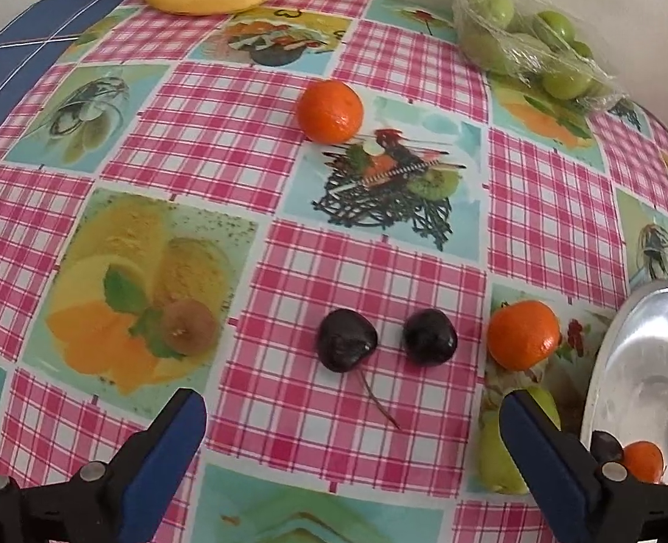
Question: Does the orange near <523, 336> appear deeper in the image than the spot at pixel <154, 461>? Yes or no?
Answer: Yes.

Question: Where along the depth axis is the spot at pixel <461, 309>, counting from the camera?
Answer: I'd say 19.0 cm.

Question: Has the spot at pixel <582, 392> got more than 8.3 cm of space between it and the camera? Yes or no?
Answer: Yes.

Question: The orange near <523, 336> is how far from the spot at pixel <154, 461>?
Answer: 15.4 cm

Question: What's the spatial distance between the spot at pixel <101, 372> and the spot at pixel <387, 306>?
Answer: Looks like 15.0 cm.

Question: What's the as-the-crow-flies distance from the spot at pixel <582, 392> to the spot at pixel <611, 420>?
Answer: About 3.1 cm, straight-line.

